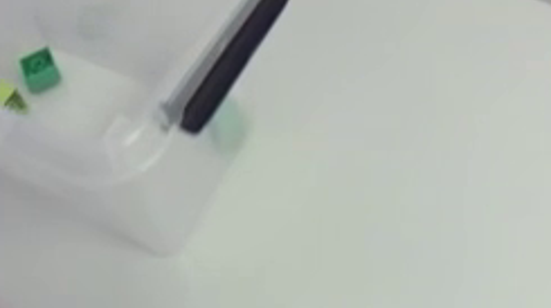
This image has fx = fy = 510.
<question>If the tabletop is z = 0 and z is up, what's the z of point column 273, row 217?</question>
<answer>0.00m.</answer>
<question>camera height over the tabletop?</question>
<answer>0.34m.</answer>
